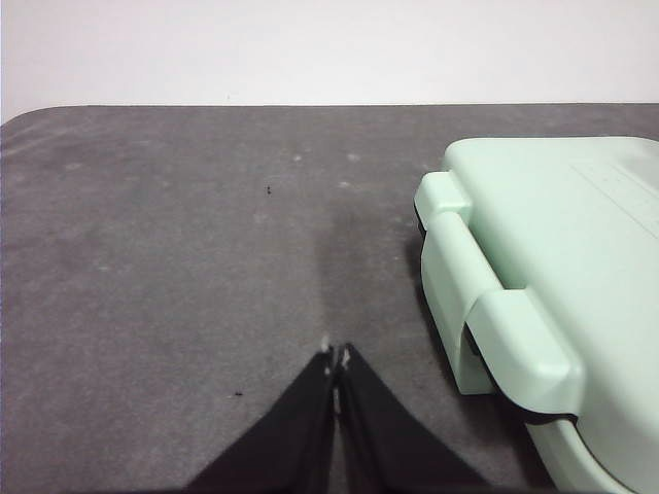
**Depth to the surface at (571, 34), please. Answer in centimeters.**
That's 65.8 centimeters.

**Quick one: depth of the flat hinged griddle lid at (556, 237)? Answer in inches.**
It's roughly 8.9 inches from the lens.

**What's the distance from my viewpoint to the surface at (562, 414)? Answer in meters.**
Approximately 0.174 meters.

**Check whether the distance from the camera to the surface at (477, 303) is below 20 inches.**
yes

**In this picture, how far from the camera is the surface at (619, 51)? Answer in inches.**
26.6 inches.

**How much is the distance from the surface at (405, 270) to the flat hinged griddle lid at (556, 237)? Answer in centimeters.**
Estimated: 13.7 centimeters.

